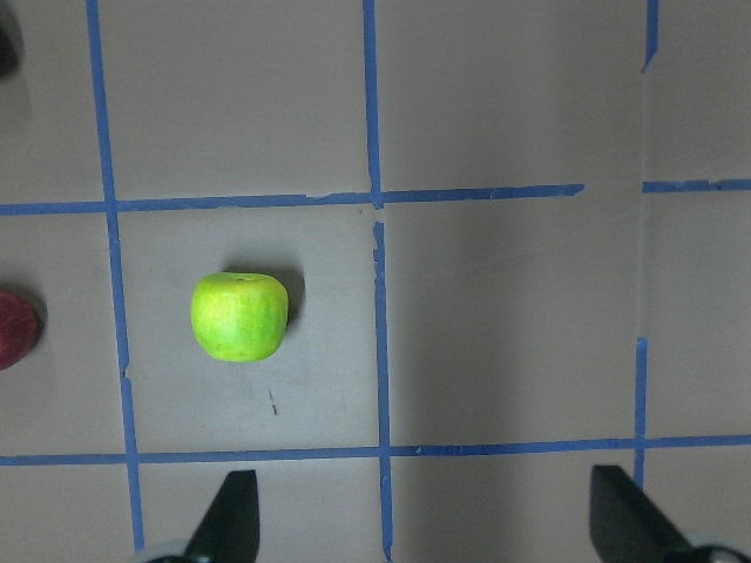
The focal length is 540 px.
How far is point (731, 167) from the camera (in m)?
0.480
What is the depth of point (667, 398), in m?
0.507
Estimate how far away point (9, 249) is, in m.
0.490
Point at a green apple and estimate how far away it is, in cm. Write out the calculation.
Position in the image: (238, 310)
Edge pixels: (191, 317), (286, 317)
Size in pixels = 286 - 191 = 95 px
Real size ≈ 7.4 cm
Distance = focal length · real size / size in pixels = 540 · 7.4 / 95 = 42.1 cm
